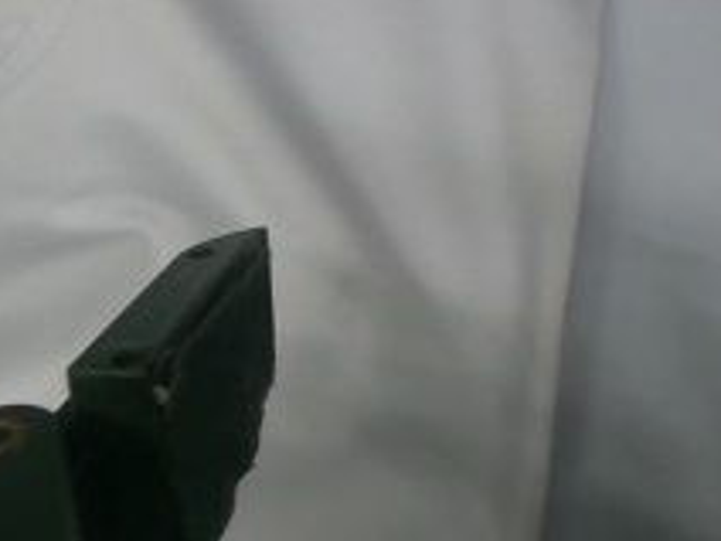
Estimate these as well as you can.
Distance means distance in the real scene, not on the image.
Between the spot at (x=590, y=49) and the spot at (x=134, y=529), the distance is 13 centimetres.
The range from the camera to the spot at (x=147, y=226) is 15 centimetres.
Looking at the spot at (x=134, y=529) and the spot at (x=127, y=11), what sits nearer the lens is the spot at (x=134, y=529).
From the camera's viewpoint, the closer of the spot at (x=195, y=267) and the spot at (x=590, y=49) is the spot at (x=195, y=267).
The straight-line distance between the spot at (x=127, y=11) and the spot at (x=147, y=226) is 6 centimetres.
The spot at (x=675, y=290) is at a depth of 13 centimetres.
A string stretched from the spot at (x=447, y=423) to the spot at (x=195, y=267) would measure 6 centimetres.
